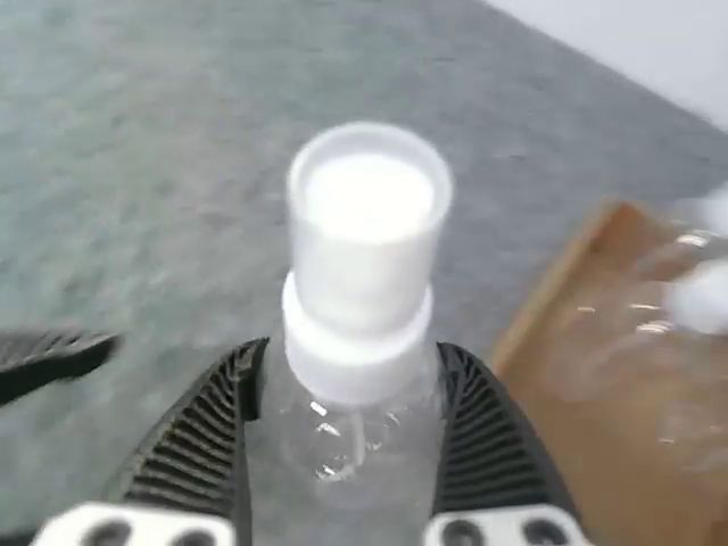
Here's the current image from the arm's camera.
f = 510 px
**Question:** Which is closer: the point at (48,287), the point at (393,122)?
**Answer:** The point at (48,287).

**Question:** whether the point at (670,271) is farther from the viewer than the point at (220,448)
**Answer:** Yes.

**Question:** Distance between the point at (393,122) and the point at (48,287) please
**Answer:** About 252 mm.

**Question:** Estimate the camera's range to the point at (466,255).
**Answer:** About 340 mm.

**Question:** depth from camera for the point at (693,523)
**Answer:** About 283 mm.

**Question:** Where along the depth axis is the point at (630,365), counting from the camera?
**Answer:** About 318 mm.

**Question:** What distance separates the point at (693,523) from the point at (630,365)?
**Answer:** About 91 mm.

